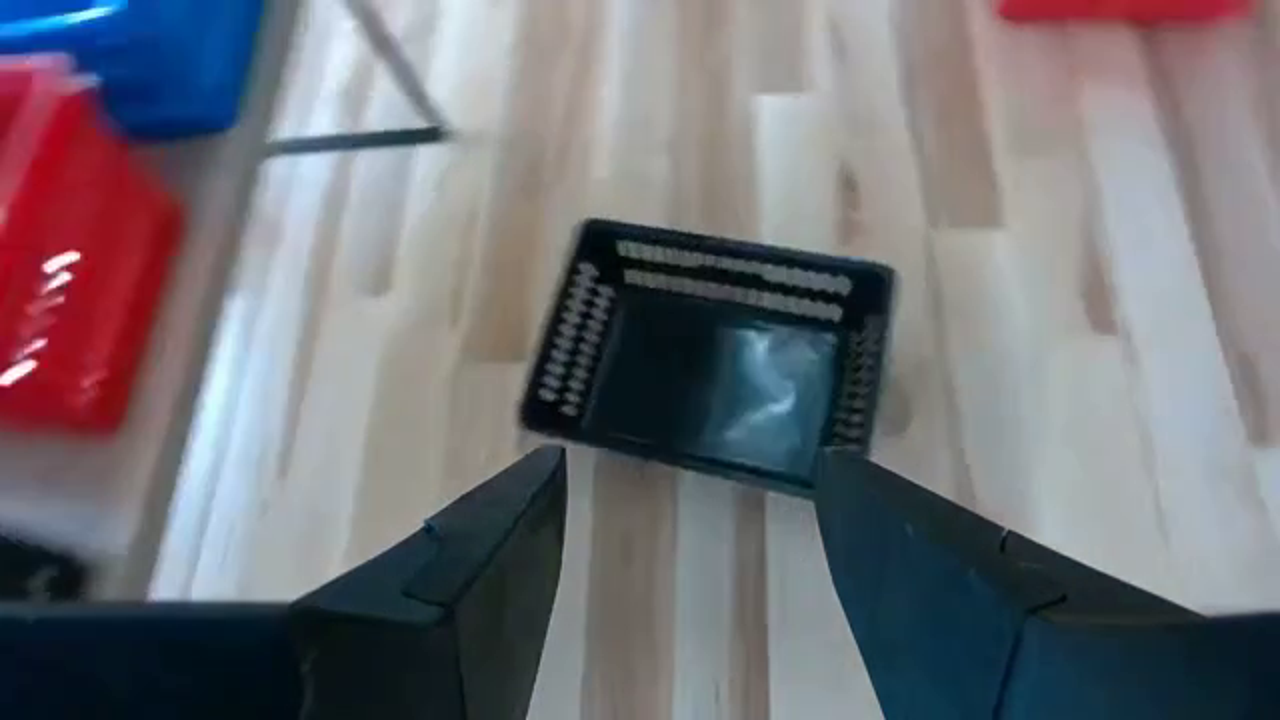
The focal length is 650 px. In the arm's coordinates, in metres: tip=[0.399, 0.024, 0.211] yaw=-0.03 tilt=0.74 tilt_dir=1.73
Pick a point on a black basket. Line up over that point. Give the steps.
Black basket: pixel (709, 369)
Going straight down, the gripper lands at: (744, 574)
Error right in the picture ≈ -0.013 m
Error up in the picture ≈ 0.106 m
Picture right, in the arm's axes = (cos(yaw), sin(yaw)) = (cos(-0.03), sin(-0.03)) = (1.000, -0.030)
Picture up, in the arm's axes = (-sin(yaw), cos(yaw)) = (0.030, 1.000)
Move = error right * picture right + error up * picture up = -0.013 * (1.000, -0.030) + 0.106 * (0.030, 1.000) = (-0.010, 0.106) m
Target = tip + move = (0.399, 0.024) + (-0.010, 0.106) = (0.389, 0.130) m
Length of the move = sqrt((-0.010)^2 + 0.106^2) = 0.106 m
Lined up already (within 0.02 m)? 0.106 >= 0.02, so no
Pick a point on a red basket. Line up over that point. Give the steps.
Red basket: pixel (91, 229)
Going straight down, the gripper lands at: (744, 574)
Error right in the picture ≈ -0.206 m
Error up in the picture ≈ 0.099 m
Picture right, in the arm's axes = (cos(yaw), sin(yaw)) = (cos(-0.03), sin(-0.03)) = (1.000, -0.030)
Picture up, in the arm's axes = (-sin(yaw), cos(yaw)) = (0.030, 1.000)
Move = error right * picture right + error up * picture up = -0.206 * (1.000, -0.030) + 0.099 * (0.030, 1.000) = (-0.203, 0.105) m
Target = tip + move = (0.399, 0.024) + (-0.203, 0.105) = (0.196, 0.129) m
Length of the move = sqrt((-0.203)^2 + 0.105^2) = 0.229 m
Lined up already (within 0.02 m)? 0.229 >= 0.02, so no
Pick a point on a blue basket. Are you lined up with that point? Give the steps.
Blue basket: pixel (167, 49)
Going straight down, the gripper lands at: (744, 574)
Error right in the picture ≈ -0.199 m
Error up in the picture ≈ 0.175 m
Picture right, in the arm's axes = (cos(yaw), sin(yaw)) = (cos(-0.03), sin(-0.03)) = (1.000, -0.030)
Picture up, in the arm's axes = (-sin(yaw), cos(yaw)) = (0.030, 1.000)
Move = error right * picture right + error up * picture up = -0.199 * (1.000, -0.030) + 0.175 * (0.030, 1.000) = (-0.194, 0.181) m
Target = tip + move = (0.399, 0.024) + (-0.194, 0.181) = (0.205, 0.205) m
Length of the move = sqrt((-0.194)^2 + 0.181^2) = 0.265 m
Lined up (within 0.02 m)? 0.265 >= 0.02, so no
